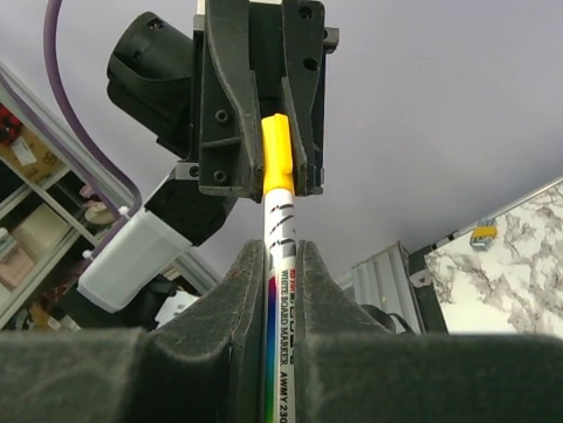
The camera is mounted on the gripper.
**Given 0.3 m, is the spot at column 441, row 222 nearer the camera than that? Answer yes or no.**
No.

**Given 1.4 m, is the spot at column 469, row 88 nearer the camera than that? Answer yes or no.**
Yes.

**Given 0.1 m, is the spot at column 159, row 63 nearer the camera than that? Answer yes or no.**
No.

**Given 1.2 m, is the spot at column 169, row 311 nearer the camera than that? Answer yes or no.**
Yes.

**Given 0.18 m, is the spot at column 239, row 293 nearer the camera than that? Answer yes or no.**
Yes.

